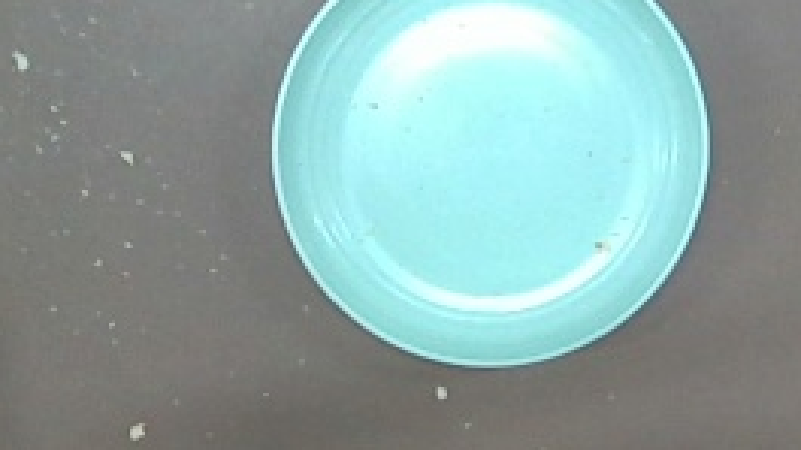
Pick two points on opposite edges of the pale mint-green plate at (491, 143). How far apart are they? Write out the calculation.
Actual size ≈ 19.8 cm
Edge pixels: (273, 147), (708, 147)
Size in the image = 708 - 273 = 435 px
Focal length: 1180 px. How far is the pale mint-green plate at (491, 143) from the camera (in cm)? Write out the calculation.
Distance from the camera = focal length · actual size / size in the image = 1180 · 19.8 / 435 = 53.7 cm
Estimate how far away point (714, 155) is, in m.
0.554
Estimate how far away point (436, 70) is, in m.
0.541
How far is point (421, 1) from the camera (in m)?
0.532
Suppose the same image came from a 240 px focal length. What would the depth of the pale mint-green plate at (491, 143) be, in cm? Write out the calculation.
Distance from the camera = focal length · actual size / size in the image = 240 · 19.8 / 435 = 10.9 cm
